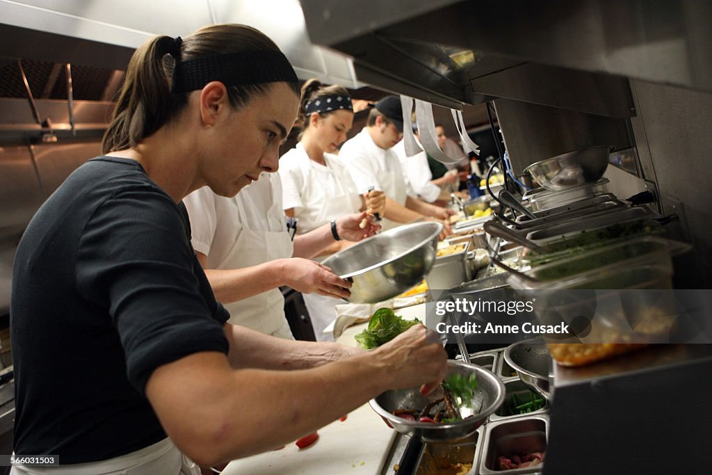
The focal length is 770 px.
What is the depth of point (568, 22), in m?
1.026
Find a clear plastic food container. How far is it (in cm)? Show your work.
Position in the image: (605, 298)
Opposite edges: (537, 320), (690, 246)
Apparent size = sqrt((690 - 537)**2 + (320 - 246)**2) = 170 px
Physical size ~ 24.4 cm
Distance from the camera = focal length * physical size / apparent size = 770 * 24.4 / 170 = 110.5 cm
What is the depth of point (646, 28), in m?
1.009
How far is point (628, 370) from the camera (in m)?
1.091
